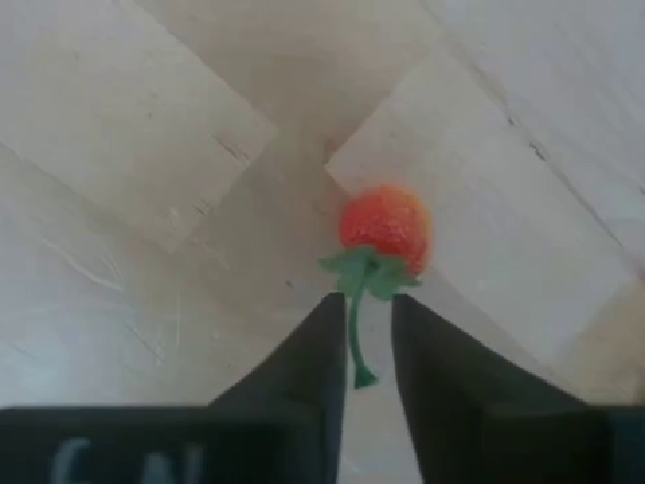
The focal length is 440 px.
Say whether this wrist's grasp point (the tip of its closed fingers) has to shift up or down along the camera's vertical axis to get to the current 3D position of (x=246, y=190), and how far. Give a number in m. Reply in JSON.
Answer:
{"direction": "up", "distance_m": 0.032}

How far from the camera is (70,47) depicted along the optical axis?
0.102 meters

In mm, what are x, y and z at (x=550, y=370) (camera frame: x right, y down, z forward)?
(80, 45, 151)

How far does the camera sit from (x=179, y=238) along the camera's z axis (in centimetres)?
12.1

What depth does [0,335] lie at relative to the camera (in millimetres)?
127

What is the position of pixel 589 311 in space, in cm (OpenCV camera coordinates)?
(9.0, 2.3, 14.3)

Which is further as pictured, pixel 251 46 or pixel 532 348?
pixel 532 348

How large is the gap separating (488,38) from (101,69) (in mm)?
94

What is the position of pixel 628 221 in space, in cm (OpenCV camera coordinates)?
(9.5, -0.6, 13.2)

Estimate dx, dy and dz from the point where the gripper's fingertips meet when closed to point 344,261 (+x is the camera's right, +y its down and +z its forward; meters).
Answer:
(-0.008, -0.013, 0.017)

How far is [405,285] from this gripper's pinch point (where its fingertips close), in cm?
2.6

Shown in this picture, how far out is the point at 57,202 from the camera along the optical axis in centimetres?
11.5

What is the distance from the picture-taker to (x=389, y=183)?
0.121 m

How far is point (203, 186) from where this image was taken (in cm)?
11.7

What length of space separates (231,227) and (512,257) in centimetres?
8.5

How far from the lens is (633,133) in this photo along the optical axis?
0.121 metres

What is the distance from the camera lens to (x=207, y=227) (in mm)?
121

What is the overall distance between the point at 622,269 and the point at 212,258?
12.9 cm

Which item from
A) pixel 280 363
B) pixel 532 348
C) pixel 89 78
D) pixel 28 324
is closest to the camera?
pixel 280 363

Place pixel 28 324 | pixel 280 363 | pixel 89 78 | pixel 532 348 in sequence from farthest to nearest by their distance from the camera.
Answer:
1. pixel 532 348
2. pixel 28 324
3. pixel 89 78
4. pixel 280 363

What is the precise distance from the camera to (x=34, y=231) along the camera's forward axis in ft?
0.384

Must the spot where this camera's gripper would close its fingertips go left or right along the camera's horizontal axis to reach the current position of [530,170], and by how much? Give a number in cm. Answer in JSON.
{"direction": "right", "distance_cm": 4.5}

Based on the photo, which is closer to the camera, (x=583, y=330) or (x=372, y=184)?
(x=372, y=184)

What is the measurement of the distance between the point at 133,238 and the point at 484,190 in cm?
9.8

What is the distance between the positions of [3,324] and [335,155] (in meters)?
0.105

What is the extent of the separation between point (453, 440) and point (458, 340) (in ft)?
0.054

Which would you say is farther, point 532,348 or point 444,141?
point 532,348
